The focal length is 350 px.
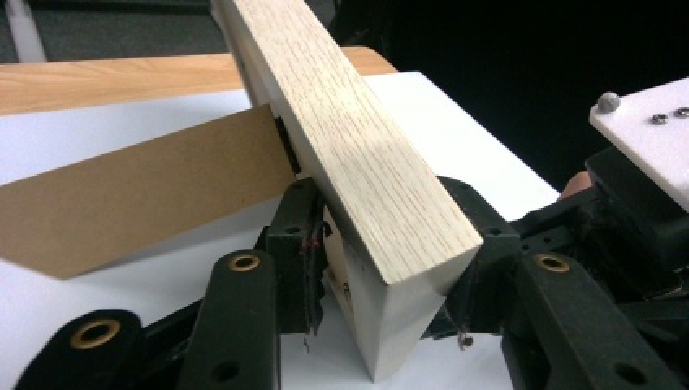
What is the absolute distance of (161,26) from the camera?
4.735 ft

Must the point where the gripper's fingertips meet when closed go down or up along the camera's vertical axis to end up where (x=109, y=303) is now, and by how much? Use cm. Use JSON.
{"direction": "down", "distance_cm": 5.7}

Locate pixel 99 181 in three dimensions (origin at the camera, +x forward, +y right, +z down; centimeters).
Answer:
(18.6, -13.0, -0.7)

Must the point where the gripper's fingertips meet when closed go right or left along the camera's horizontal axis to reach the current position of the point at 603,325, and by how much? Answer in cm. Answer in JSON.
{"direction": "right", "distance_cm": 3.0}

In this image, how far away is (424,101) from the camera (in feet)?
1.609

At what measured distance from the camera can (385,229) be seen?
0.075 meters

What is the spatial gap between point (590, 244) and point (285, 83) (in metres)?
0.141

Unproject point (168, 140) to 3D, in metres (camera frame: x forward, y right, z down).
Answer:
(0.187, -0.093, -0.029)

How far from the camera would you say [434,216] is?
77 millimetres

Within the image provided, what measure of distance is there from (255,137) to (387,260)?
0.473ft

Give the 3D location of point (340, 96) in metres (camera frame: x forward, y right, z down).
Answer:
(0.100, -0.001, -0.028)

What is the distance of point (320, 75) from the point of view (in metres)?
0.108

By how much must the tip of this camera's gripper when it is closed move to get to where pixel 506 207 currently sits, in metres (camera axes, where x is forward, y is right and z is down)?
(0.277, 0.171, 0.008)

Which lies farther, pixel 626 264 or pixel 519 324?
pixel 626 264

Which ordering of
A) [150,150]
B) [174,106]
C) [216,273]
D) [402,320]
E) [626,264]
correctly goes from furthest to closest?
[174,106] > [150,150] > [626,264] > [402,320] > [216,273]

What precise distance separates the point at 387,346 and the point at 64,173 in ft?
0.596

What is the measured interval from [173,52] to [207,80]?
1.156 metres

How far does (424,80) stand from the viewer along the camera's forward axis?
0.536 m

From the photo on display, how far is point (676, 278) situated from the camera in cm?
12.6

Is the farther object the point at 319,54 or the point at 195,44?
the point at 195,44

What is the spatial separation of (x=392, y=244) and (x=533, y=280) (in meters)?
0.027

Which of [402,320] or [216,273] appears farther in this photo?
[402,320]

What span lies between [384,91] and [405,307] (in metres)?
0.423

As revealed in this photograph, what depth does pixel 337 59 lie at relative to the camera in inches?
4.59

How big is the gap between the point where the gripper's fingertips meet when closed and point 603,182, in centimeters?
8.7

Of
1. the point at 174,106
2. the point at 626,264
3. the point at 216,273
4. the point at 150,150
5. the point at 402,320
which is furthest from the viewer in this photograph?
the point at 174,106

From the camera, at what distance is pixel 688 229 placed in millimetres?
108
